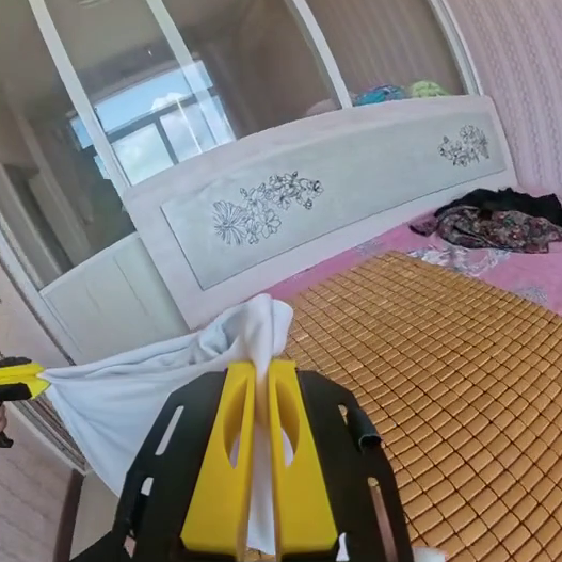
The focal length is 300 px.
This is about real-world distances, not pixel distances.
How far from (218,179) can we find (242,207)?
11.7 cm

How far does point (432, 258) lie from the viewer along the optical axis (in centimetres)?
85.9

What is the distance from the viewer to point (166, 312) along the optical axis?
107.4cm

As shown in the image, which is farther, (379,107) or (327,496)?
(379,107)

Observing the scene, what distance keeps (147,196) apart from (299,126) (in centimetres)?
53.7

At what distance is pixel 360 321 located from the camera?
0.684 m

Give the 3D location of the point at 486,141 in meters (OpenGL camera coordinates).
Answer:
(0.953, 0.713, -1.195)

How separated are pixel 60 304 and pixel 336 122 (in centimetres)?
120.7

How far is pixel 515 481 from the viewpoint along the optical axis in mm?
252

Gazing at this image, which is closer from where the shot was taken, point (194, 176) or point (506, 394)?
point (506, 394)

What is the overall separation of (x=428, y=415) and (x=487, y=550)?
22.0 centimetres

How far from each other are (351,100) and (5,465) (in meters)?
1.920

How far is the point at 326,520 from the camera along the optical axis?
5.0cm

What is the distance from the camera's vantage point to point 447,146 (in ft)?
3.721

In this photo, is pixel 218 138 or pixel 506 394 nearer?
pixel 506 394

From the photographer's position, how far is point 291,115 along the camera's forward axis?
3.463ft

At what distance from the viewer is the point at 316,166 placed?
1004 mm

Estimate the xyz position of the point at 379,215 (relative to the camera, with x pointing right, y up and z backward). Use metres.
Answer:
(0.358, 0.250, -1.093)

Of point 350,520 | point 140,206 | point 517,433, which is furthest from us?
point 140,206

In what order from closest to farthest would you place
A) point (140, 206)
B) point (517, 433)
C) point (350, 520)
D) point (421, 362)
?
1. point (350, 520)
2. point (517, 433)
3. point (421, 362)
4. point (140, 206)

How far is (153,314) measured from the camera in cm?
107.4

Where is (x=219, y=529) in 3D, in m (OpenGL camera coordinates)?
(-0.013, -0.051, -0.047)

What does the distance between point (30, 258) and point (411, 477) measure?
1312 millimetres
